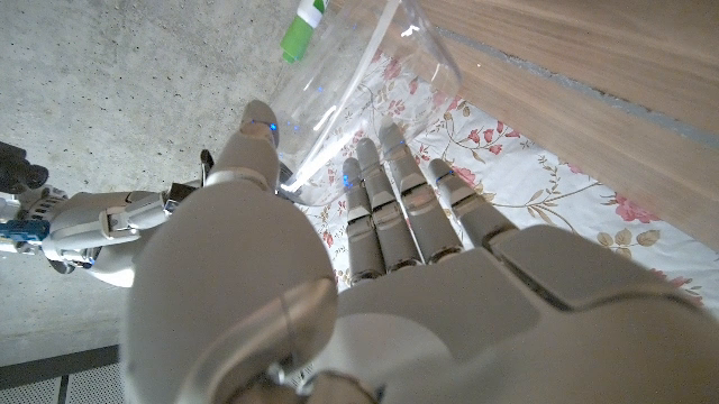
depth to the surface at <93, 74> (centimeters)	57.1
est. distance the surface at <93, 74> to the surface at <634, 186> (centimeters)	100.9
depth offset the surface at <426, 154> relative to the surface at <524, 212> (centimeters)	14.8
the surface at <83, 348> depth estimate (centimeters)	104.8
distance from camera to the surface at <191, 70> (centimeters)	65.5
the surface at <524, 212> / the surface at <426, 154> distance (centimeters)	23.7
